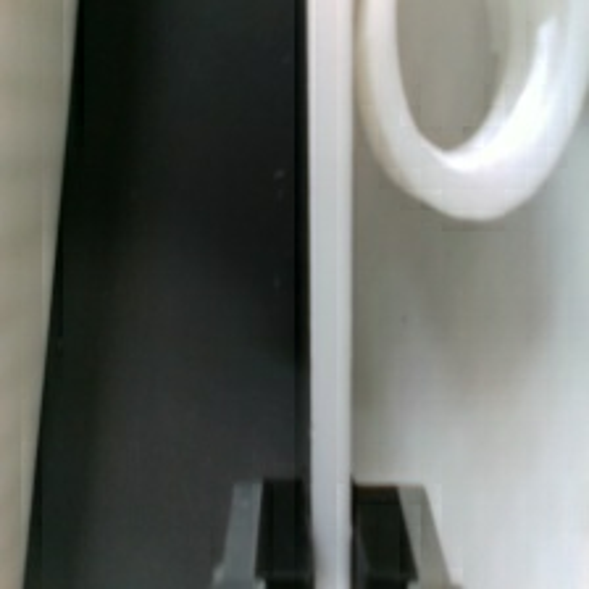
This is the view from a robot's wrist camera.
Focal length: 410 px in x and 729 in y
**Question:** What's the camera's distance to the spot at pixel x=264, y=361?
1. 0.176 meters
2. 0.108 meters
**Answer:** 2. 0.108 meters

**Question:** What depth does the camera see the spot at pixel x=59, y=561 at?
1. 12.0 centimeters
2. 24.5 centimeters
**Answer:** 1. 12.0 centimeters

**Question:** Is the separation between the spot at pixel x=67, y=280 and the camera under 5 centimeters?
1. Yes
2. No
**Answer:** 2. No

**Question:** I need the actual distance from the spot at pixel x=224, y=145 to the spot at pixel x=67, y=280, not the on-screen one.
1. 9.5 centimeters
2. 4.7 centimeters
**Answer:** 2. 4.7 centimeters

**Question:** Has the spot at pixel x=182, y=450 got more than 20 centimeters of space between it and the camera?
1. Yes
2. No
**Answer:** 2. No

